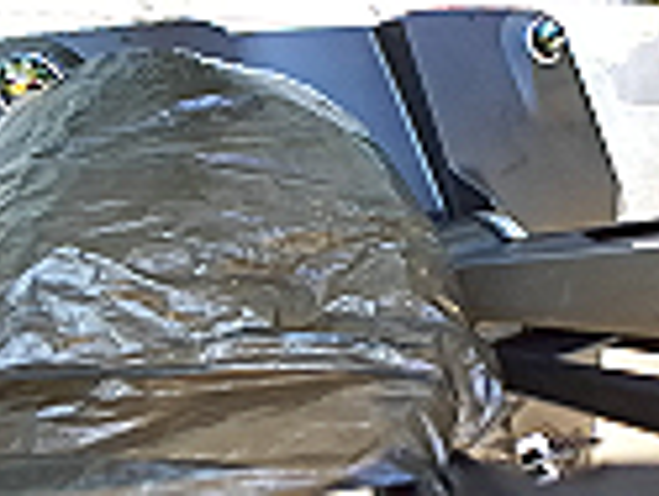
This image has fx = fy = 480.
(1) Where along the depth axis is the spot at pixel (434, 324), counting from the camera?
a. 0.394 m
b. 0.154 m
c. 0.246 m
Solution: b.
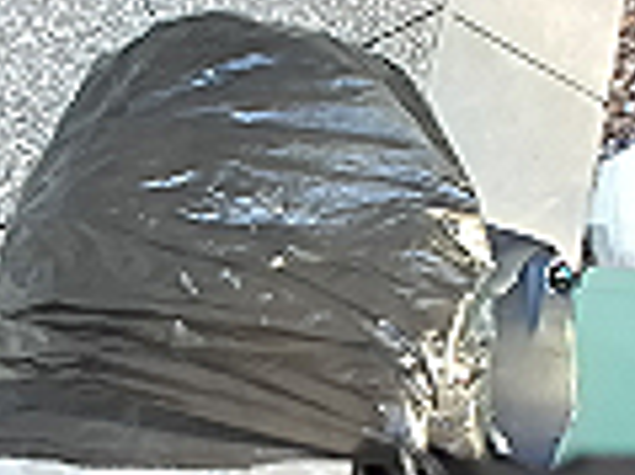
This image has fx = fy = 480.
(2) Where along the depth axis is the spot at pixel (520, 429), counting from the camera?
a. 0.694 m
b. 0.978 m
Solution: a.
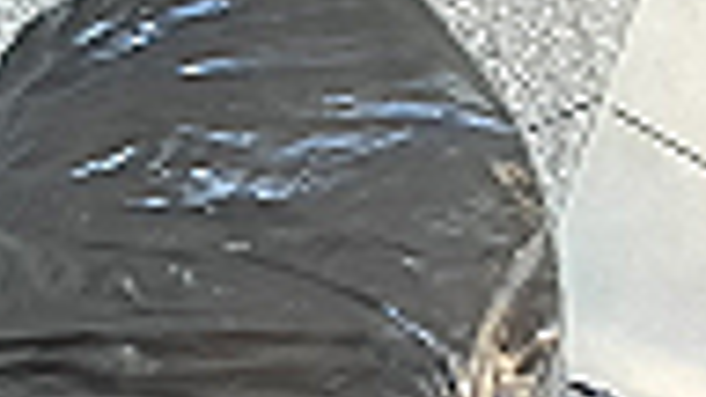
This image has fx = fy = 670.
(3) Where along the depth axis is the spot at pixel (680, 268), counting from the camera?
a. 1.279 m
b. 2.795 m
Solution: a.
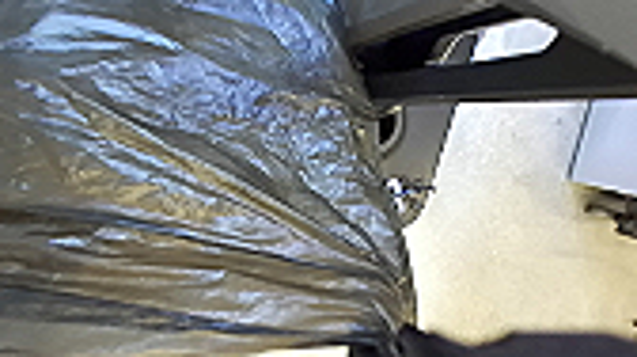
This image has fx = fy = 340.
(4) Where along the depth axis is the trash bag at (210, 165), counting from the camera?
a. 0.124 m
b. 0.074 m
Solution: a.
